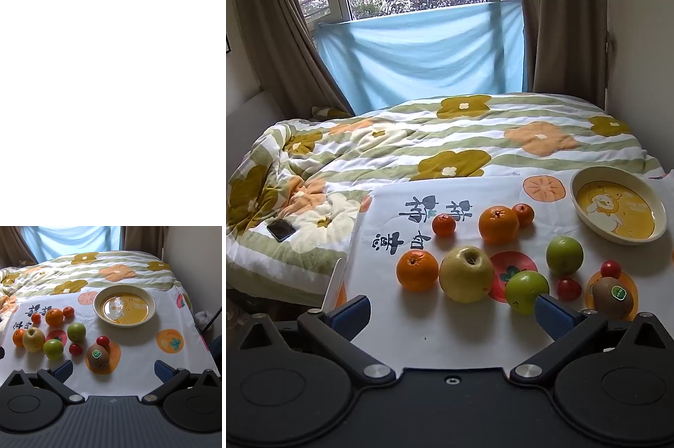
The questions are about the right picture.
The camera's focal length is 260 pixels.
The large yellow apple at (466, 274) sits 29.8 centimetres from the camera.
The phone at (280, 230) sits 78.2 centimetres from the camera.
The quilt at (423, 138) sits 107.7 centimetres from the camera.
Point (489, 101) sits 121.3 centimetres from the camera.
